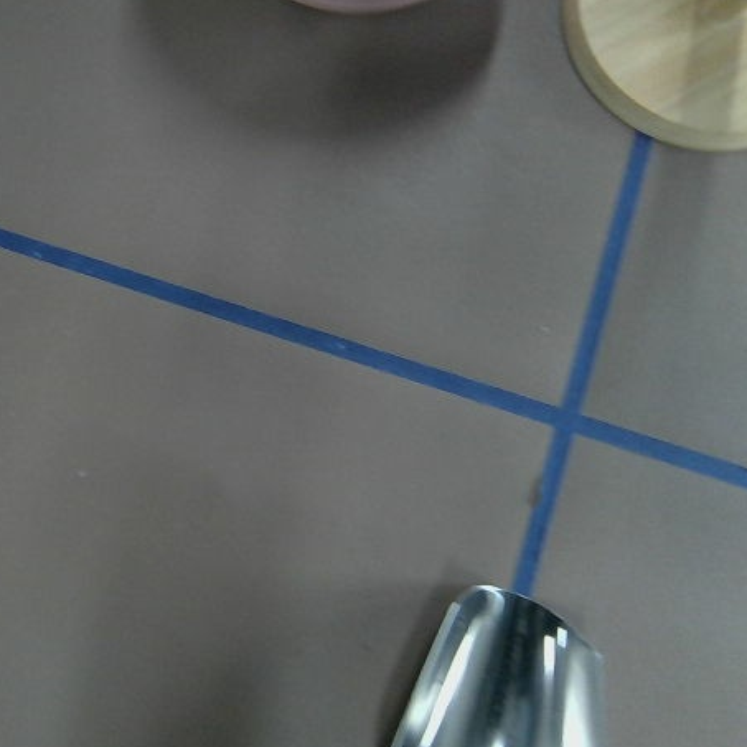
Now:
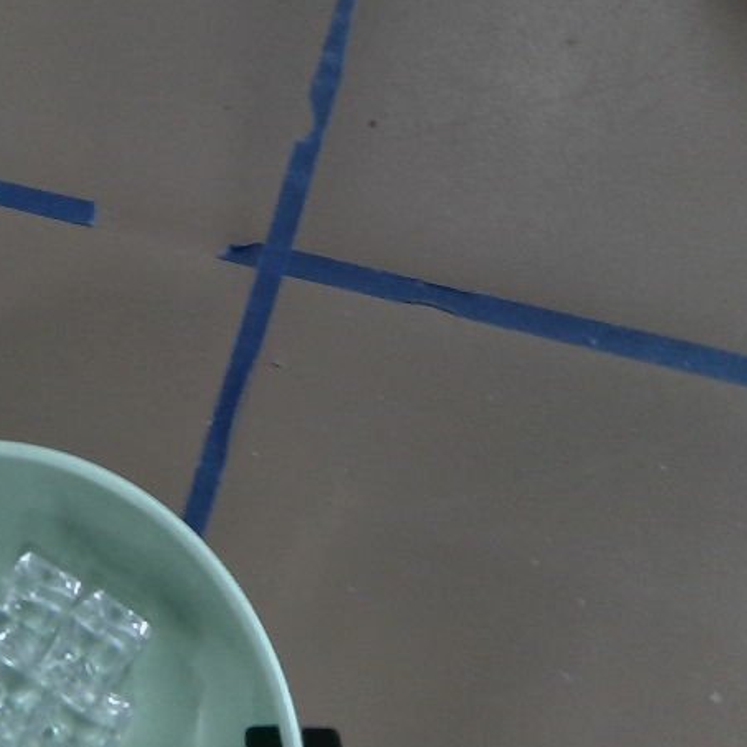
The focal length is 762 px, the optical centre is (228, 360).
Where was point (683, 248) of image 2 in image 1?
[98, 196]
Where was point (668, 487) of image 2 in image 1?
[72, 340]
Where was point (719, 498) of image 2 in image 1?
[100, 348]
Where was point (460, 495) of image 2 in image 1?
out of view
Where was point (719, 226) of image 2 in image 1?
[120, 184]
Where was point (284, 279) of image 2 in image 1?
out of view
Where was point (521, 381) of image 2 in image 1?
out of view
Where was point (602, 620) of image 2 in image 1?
[24, 420]
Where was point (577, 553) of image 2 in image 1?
[15, 379]
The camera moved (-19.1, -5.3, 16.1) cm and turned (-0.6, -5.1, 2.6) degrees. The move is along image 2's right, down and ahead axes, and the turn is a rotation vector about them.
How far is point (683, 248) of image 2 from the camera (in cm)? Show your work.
Match in image 1: (98, 196)
Lens distortion: small
Corrected for the turn = (98, 196) rotated by (0.6, 5.1, -2.6) degrees = (159, 194)
Shift in x = 159 - 683 = -524 px
Pixels from centre = 159 - 228 = -69 px
Depth = (focal length × move right - pixels from centre × move ahead) / shift = (762 × (-19.1) - (-69) × 16.1) / (-524) = (-14554.2 - (-1110.9)) / (-524) = -13443.3 / (-524) = 25.7 cm
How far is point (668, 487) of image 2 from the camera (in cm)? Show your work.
Match in image 1: (72, 340)
Lens distortion: small
Corrected for the turn = (72, 340) rotated by (0.6, 5.1, -2.6) degrees = (141, 338)
Shift in x = 141 - 668 = -527 px
Pixels from centre = 141 - 228 = -87 px
Depth = (focal length × move right - pixels from centre × move ahead) / shift = (762 × (-19.1) - (-87) × 16.1) / (-527) = (-14554.2 - (-1400.7)) / (-527) = -13153.5 / (-527) = 25.0 cm
